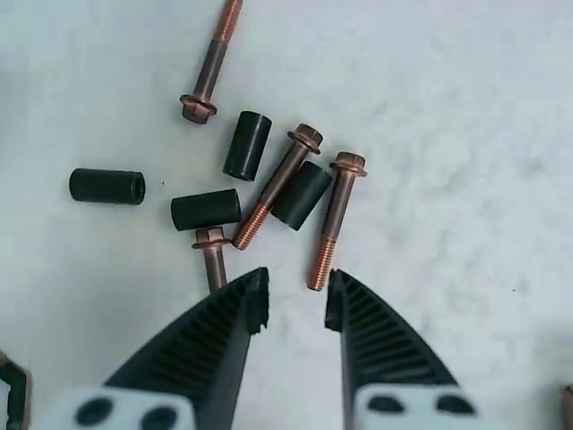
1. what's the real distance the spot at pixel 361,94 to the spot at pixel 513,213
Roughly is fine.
0.10 meters
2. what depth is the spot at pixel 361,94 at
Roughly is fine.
0.22 meters
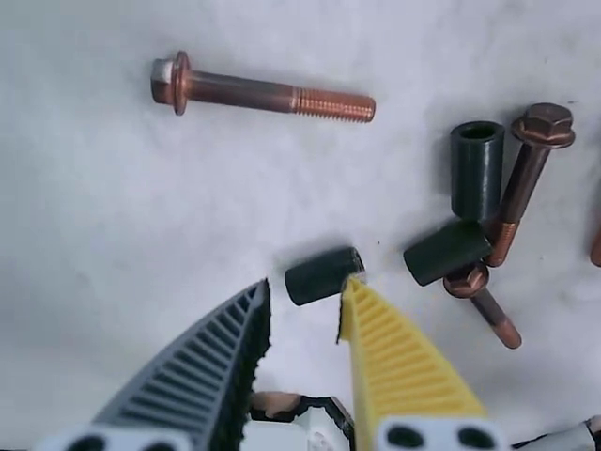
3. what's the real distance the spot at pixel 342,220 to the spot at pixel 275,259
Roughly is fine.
0.04 meters
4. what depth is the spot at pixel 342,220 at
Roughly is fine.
0.18 meters
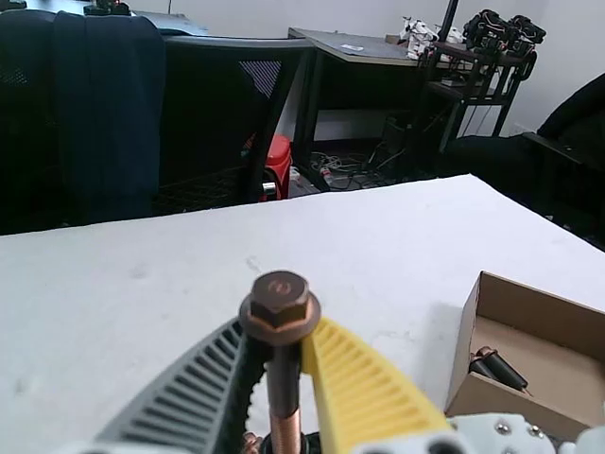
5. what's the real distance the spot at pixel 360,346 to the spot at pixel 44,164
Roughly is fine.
0.74 meters
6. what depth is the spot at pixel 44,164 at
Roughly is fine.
0.69 meters
